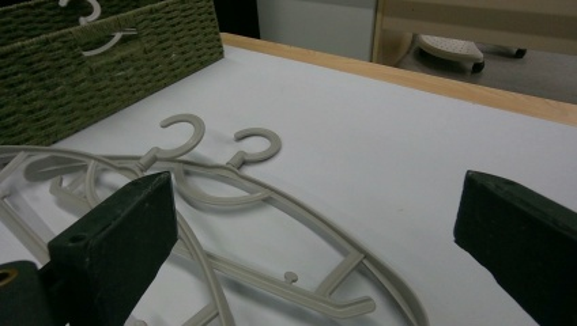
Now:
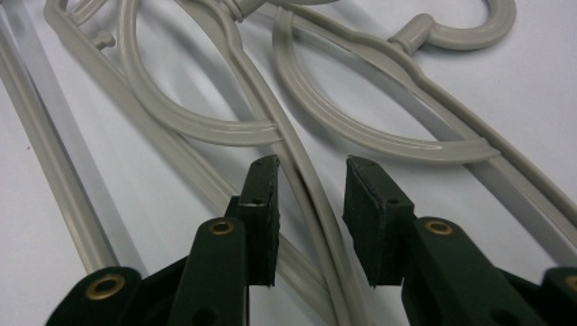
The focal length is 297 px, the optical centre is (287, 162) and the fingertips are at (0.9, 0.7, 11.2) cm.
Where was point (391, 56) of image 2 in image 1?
[228, 169]
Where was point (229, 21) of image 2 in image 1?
[139, 172]
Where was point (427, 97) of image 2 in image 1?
[245, 180]
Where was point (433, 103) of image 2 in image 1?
[248, 182]
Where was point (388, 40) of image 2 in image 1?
[226, 163]
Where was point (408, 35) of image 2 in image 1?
[234, 160]
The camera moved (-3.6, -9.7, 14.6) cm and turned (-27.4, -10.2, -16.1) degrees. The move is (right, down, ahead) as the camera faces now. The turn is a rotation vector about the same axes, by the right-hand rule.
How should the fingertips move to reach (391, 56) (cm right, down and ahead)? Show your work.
Same point in image 1: (228, 169)
Lens distortion: small
Without the rotation = (228, 169) rotated by (27.4, 10.2, 16.1) degrees = (300, 8)
Disparity in x = 300 - 391 = -91 px
Pixels from centre = 300 - 287 = 13 px
Depth = (focal length · move right - pixels from centre · move ahead) / disparity = (297 · (-3.6) - 13 · 14.6) / (-91) = (-1069.2 - 189.8) / (-91) = -1259 / (-91) = 13.8 cm
Right of the camera = (x - centre x) · depth / focal length = (391 - 287) · 13.8 / 297 = 4.8 cm
Down from the camera = (y - centre y) · depth / focal length = (56 - 162) · 13.8 / 297 = -4.9 cm
Offset = (right, down, depth) - fingertips = (4.8, -4.9, 13.8) - (0.9, 0.7, 11.2) = (3.9, -5.6, 2.6) cm
If I closed now, would that point be between the fingertips? no
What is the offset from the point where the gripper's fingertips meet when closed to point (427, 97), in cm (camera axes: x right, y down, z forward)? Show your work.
Same point in image 1: (245, 180)
Lens distortion: small
Without the rotation = (245, 180) rotated by (27.4, 10.2, 16.1) degrees = (315, 26)
Disparity in x = 315 - 427 = -112 px
Pixels from centre = 315 - 287 = 28 px
Depth = (focal length · move right - pixels from centre · move ahead) / disparity = (297 · (-3.6) - 28 · 14.6) / (-112) = (-1069.2 - 408.8) / (-112) = -1478 / (-112) = 13.2 cm
Right of the camera = (x - centre x) · depth / focal length = (427 - 287) · 13.2 / 297 = 6.2 cm
Down from the camera = (y - centre y) · depth / focal length = (97 - 162) · 13.2 / 297 = -2.9 cm
Offset = (right, down, depth) - fingertips = (6.2, -2.9, 13.2) - (0.9, 0.7, 11.2) = (5.3, -3.6, 2.0) cm
If I closed now, would that point be between the fingertips? no
